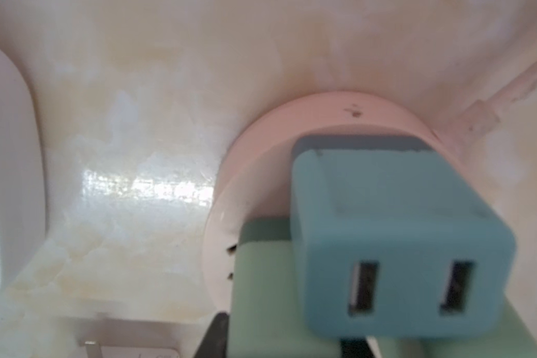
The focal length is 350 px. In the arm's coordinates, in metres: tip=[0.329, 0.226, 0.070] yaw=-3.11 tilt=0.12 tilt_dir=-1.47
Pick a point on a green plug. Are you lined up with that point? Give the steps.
Green plug: at (263, 285)
Going straight down, the gripper lands at: (280, 334)
Error right in the picture ≈ -0.004 m
Error up in the picture ≈ 0.016 m
Picture right, in the arm's axes = (cos(yaw), sin(yaw)) = (cos(-3.11), sin(-3.11)) = (-1.000, -0.032)
Picture up, in the arm's axes = (-sin(yaw), cos(yaw)) = (0.032, -1.000)
Move = error right × picture right + error up × picture up = -0.004 × (-1.000, -0.032) + 0.016 × (0.032, -1.000) = (0.005, -0.016) m
Goal = tip + move = (0.329, 0.226) + (0.005, -0.016) = (0.334, 0.210) m
Distance to move = √(0.005² + (-0.016)²) = 0.017 m
Lined up (within 0.02 m)? 0.017 < 0.02, so yes
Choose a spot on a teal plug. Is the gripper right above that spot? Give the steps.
Teal plug: at (398, 211)
Going straight down, the gripper lands at: (280, 334)
Error right in the picture ≈ 0.023 m
Error up in the picture ≈ 0.043 m
Picture right, in the arm's axes = (cos(yaw), sin(yaw)) = (cos(-3.11), sin(-3.11)) = (-1.000, -0.032)
Picture up, in the arm's axes = (-sin(yaw), cos(yaw)) = (0.032, -1.000)
Move = error right × picture right + error up × picture up = 0.023 × (-1.000, -0.032) + 0.043 × (0.032, -1.000) = (-0.022, -0.044) m
Goal = tip + move = (0.329, 0.226) + (-0.022, -0.044) = (0.307, 0.182) m
Distance to move = √((-0.022)² + (-0.044)²) = 0.049 m
Lined up (within 0.02 m)? 0.049 ≥ 0.02, so no
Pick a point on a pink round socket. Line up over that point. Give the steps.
Pink round socket: at (258, 168)
Going straight down, the gripper lands at: (280, 334)
Error right in the picture ≈ -0.007 m
Error up in the picture ≈ 0.034 m
Picture right, in the arm's axes = (cos(yaw), sin(yaw)) = (cos(-3.11), sin(-3.11)) = (-1.000, -0.032)
Picture up, in the arm's axes = (-sin(yaw), cos(yaw)) = (0.032, -1.000)
Move = error right × picture right + error up × picture up = -0.007 × (-1.000, -0.032) + 0.034 × (0.032, -1.000) = (0.008, -0.034) m
Goal = tip + move = (0.329, 0.226) + (0.008, -0.034) = (0.337, 0.192) m
Distance to move = √(0.008² + (-0.034)²) = 0.035 m
Lined up before the move (within 0.02 m)? 0.035 ≥ 0.02, so no
